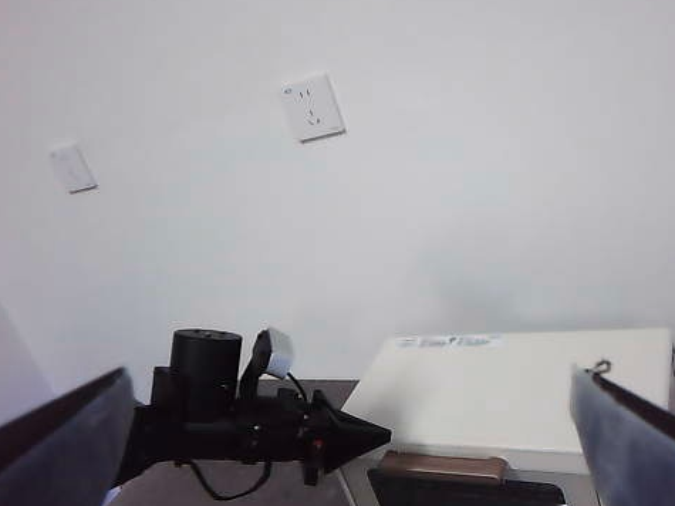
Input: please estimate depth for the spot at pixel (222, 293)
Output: 123.8 cm
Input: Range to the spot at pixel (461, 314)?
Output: 101.5 cm
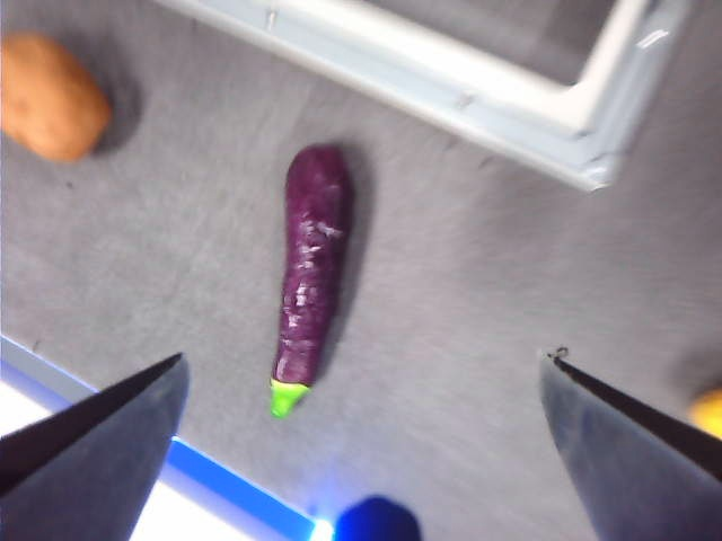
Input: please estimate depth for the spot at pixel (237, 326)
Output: 33.8 cm
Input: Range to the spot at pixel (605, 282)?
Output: 30.7 cm
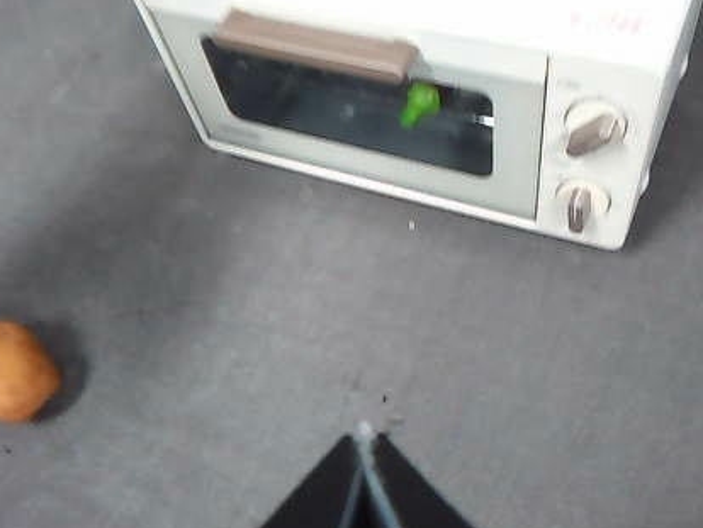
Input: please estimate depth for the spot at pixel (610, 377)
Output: 53.3 cm
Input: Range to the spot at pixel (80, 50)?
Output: 80.3 cm
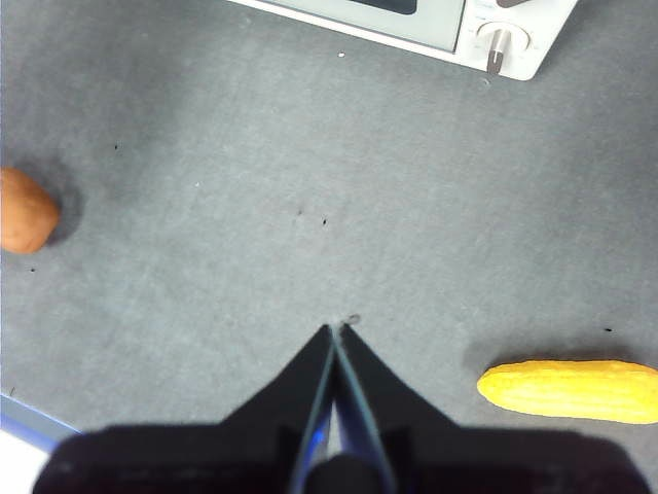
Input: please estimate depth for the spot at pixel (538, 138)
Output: 39.9 cm
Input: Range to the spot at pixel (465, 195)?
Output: 40.1 cm
